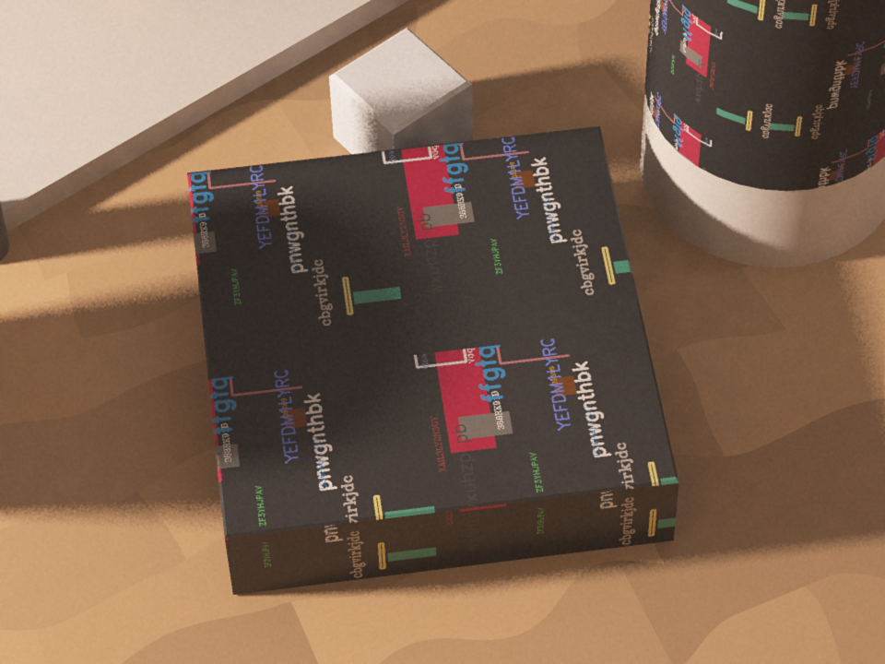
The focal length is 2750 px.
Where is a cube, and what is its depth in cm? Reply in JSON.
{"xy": [400, 99], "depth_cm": 91.7}
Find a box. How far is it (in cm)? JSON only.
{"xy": [427, 361], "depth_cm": 85.2}
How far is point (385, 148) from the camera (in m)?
0.92
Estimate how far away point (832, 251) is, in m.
0.91
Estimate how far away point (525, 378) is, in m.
0.85
